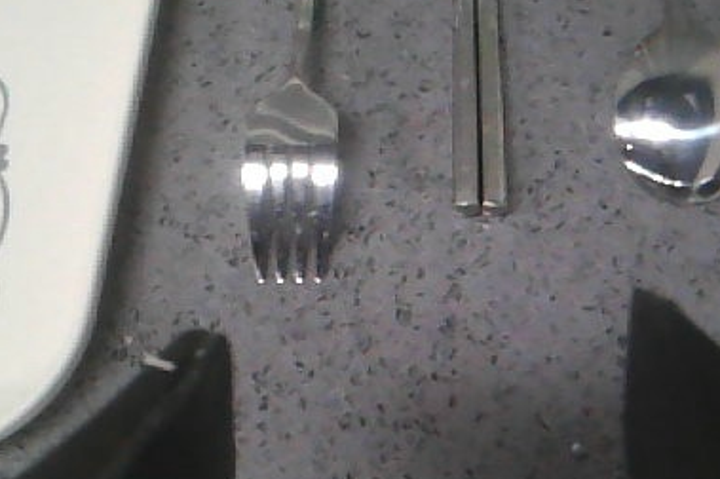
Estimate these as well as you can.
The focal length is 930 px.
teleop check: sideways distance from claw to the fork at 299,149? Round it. 0.03 m left
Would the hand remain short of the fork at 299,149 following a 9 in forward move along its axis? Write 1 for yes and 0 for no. 0
